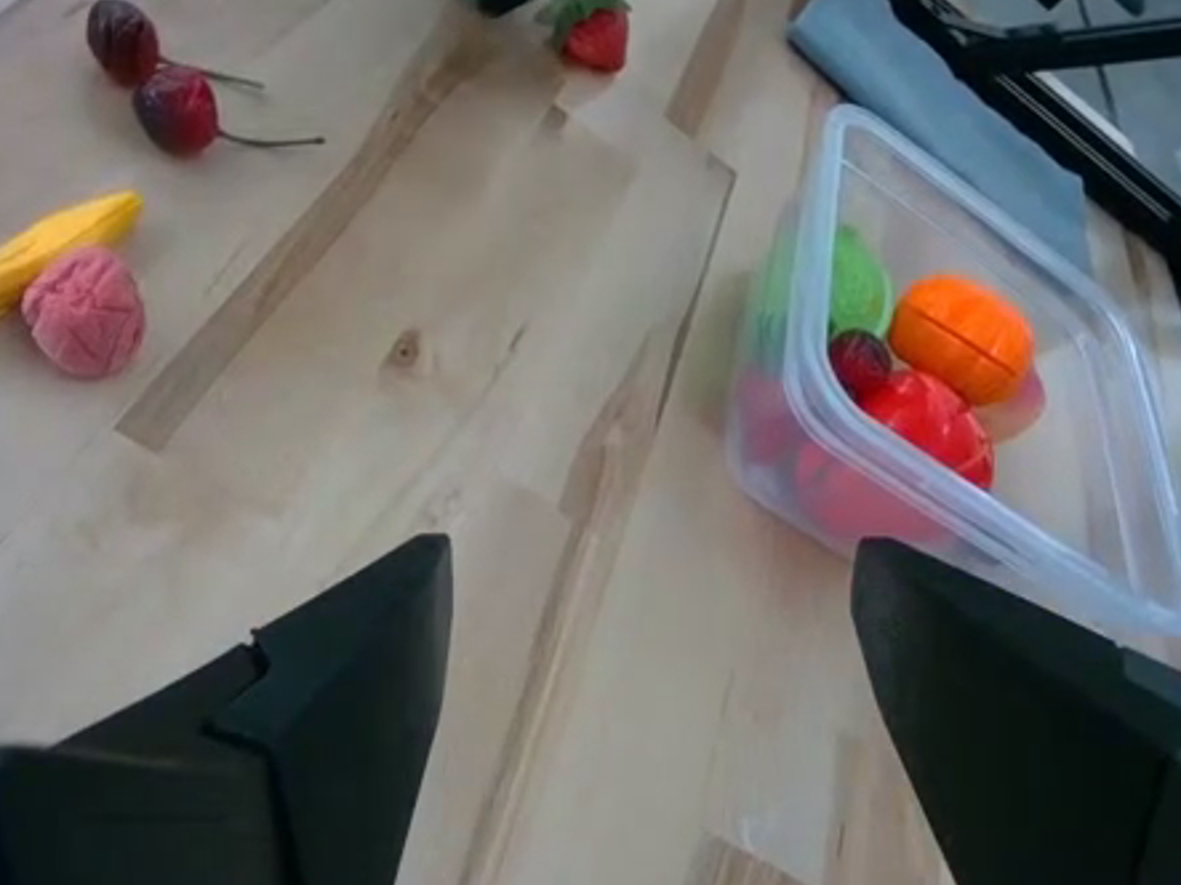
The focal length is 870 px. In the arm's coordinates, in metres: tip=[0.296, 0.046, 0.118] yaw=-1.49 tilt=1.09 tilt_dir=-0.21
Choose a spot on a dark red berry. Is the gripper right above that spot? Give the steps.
Dark red berry: pixel (857, 350)
Spot straight below the gripper: (370, 797)
Error right in the image ~ 0.119 m
Error up in the image ~ 0.137 m
Image right, in the arm's axes = (cos(yaw), sin(yaw)) = (cos(-1.49), sin(-1.49)) = (0.081, -0.997)
Image up, in the arm's axes = (-sin(yaw), cos(yaw)) = (0.997, 0.081)
Move = error right * image right + error up * image up = 0.119 * (0.081, -0.997) + 0.137 * (0.997, 0.081) = (0.146, -0.108) m
Goal = tip + move = (0.296, 0.046) + (0.146, -0.108) = (0.442, -0.062) m
Length of the move = sqrt(0.146**2 + (-0.108)**2) = 0.182 m
Lined up (within 0.02 m)? 0.182 >= 0.02, so no
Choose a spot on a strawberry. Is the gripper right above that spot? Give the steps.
Strawberry: pixel (585, 11)
Spot straight below the gripper: (370, 797)
Error right in the image ~ 0.029 m
Error up in the image ~ 0.301 m
Image right, in the arm's axes = (cos(yaw), sin(yaw)) = (cos(-1.49), sin(-1.49)) = (0.081, -0.997)
Image up, in the arm's axes = (-sin(yaw), cos(yaw)) = (0.997, 0.081)
Move = error right * image right + error up * image up = 0.029 * (0.081, -0.997) + 0.301 * (0.997, 0.081) = (0.302, -0.005) m
Goal = tip + move = (0.296, 0.046) + (0.302, -0.005) = (0.598, 0.041) m
Length of the move = sqrt(0.302**2 + (-0.005)**2) = 0.302 m
Lined up (within 0.02 m)? 0.302 >= 0.02, so no
